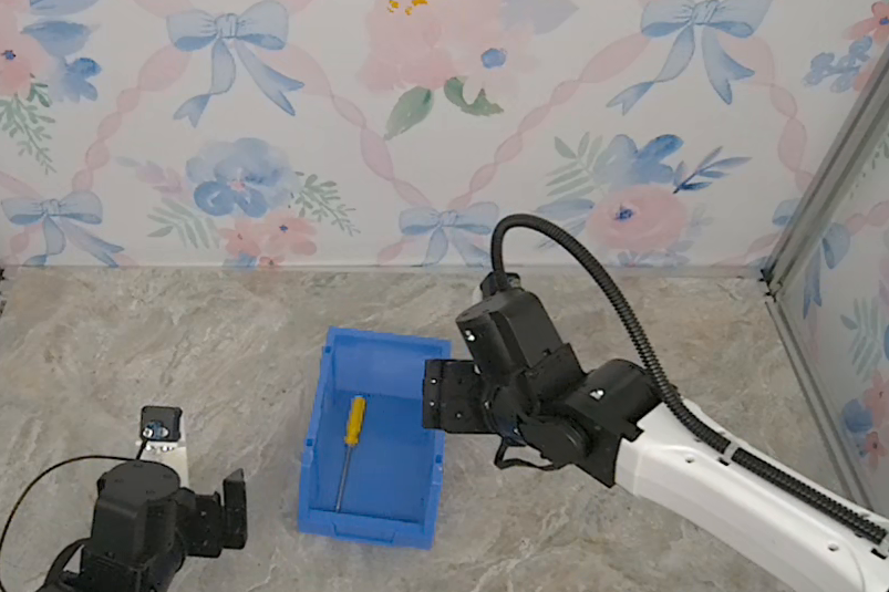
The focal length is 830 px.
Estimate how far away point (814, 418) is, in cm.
107.7
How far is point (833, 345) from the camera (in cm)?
112.3
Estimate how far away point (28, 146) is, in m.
1.098
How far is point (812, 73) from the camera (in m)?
1.010
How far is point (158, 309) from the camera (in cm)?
118.5
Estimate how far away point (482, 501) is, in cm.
99.5
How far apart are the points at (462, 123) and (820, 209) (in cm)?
51.0
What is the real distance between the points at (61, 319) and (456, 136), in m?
0.602
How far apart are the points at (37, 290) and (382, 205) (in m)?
0.519
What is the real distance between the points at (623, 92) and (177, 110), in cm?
56.4
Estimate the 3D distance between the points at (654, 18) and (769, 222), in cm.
39.9
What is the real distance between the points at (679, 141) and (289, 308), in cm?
57.0
